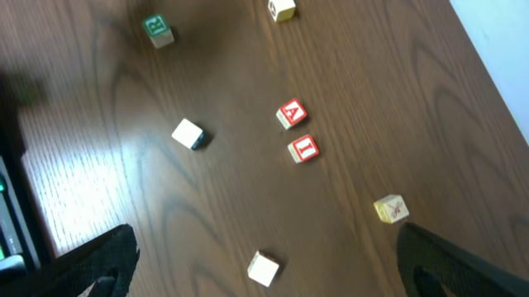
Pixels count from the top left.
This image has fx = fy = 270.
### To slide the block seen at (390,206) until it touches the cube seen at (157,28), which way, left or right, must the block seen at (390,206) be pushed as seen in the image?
left

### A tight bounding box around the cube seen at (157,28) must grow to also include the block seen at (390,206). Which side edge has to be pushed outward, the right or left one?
right

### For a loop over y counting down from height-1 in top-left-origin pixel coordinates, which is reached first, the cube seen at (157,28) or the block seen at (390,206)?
the block

